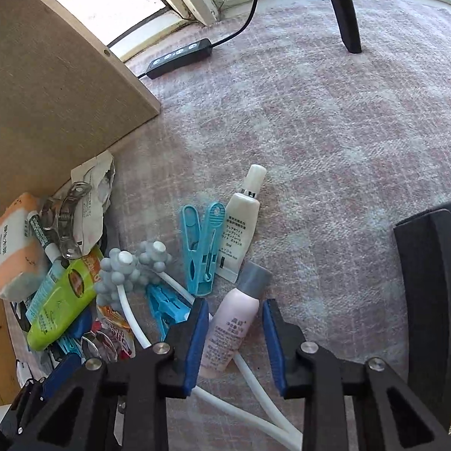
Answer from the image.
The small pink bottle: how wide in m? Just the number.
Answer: 0.02
